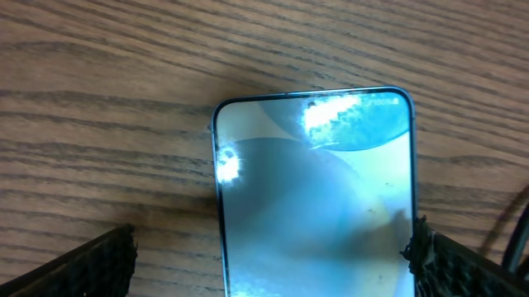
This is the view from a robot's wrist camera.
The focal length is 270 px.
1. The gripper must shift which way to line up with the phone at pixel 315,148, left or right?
right
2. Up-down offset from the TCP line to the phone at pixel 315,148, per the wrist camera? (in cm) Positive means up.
2.9
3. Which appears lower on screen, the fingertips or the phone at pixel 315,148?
The fingertips.
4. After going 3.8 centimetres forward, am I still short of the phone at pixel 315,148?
No.
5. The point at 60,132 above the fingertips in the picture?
Yes.
